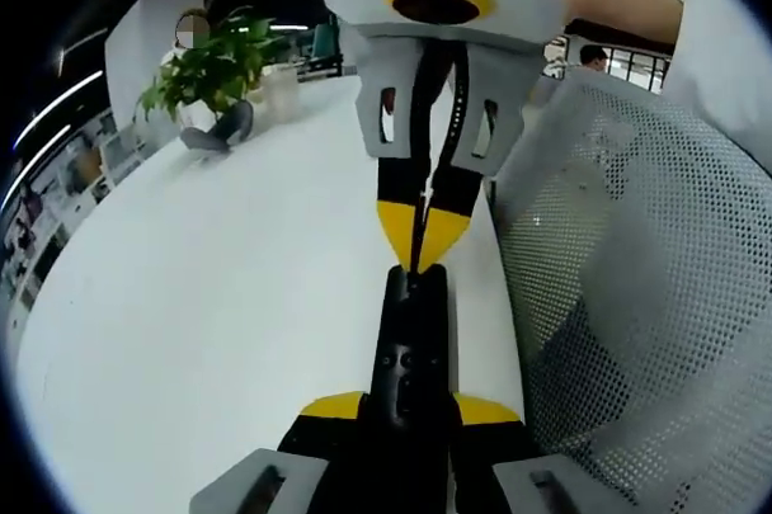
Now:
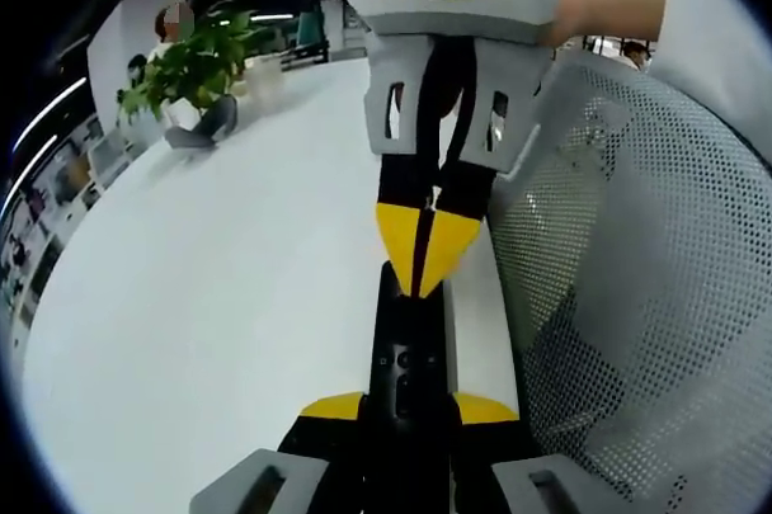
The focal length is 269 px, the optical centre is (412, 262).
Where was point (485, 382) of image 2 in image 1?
[488, 385]
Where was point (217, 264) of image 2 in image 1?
[228, 262]
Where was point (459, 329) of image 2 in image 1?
[463, 333]
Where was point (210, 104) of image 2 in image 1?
[226, 108]
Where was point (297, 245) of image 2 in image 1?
[308, 248]
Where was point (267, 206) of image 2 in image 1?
[279, 210]
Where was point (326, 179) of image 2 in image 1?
[339, 188]
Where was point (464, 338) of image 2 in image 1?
[468, 342]
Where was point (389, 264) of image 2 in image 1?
[396, 269]
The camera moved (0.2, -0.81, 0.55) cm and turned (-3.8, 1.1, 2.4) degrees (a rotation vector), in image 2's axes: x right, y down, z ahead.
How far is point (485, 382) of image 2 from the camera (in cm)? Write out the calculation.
Same point in image 1: (488, 385)
Lens distortion: too large to triangulate
Depth by eye: about 13.0 cm
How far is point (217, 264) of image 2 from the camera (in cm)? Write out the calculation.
Same point in image 1: (228, 262)
Lens distortion: too large to triangulate
Depth by eye: about 18.8 cm
